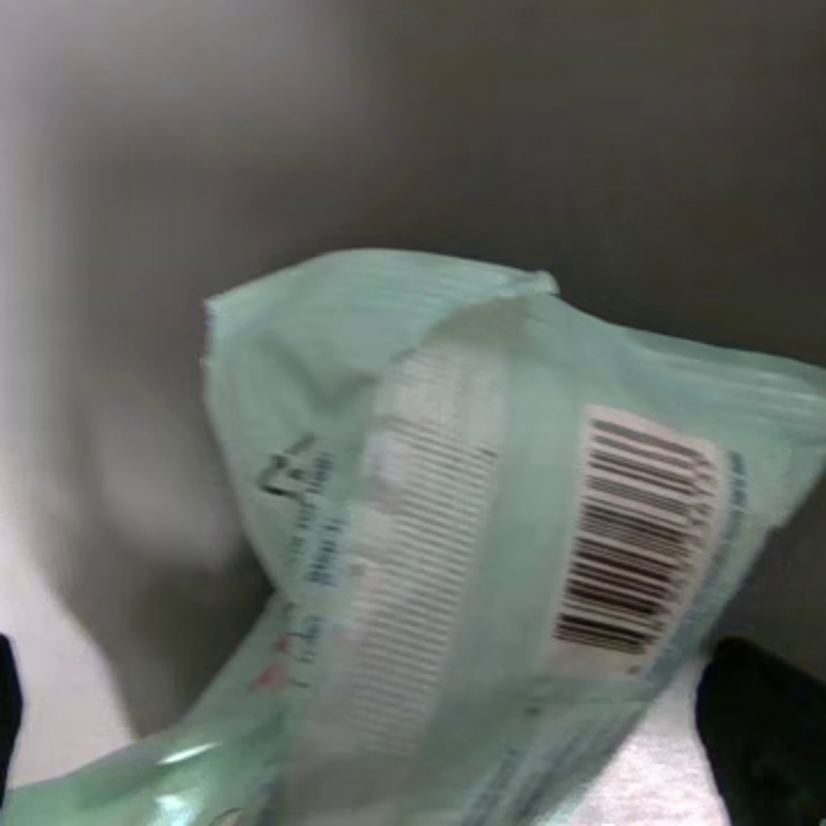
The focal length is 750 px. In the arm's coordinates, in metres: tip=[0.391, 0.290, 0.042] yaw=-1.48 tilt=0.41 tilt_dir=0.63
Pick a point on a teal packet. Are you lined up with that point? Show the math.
Teal packet: at (521, 469)
Where the gripper would land: (348, 677)
Error right in the picture ≈ 0.021 m
Error up in the picture ≈ 0.030 m
Picture right, in the arm's axes = (cos(yaw), sin(yaw)) = (cos(-1.48), sin(-1.48)) = (0.091, -0.996)
Picture up, in the arm's axes = (-sin(yaw), cos(yaw)) = (0.996, 0.091)
Move = error right × picture right + error up × picture up = 0.021 × (0.091, -0.996) + 0.030 × (0.996, 0.091) = (0.032, -0.018) m
Goal = tip + move = (0.391, 0.290) + (0.032, -0.018) = (0.423, 0.272) m
Length of the move = √(0.032² + (-0.018)²) = 0.037 m
Lined up (within 0.02 m)? 0.037 ≥ 0.02, so no
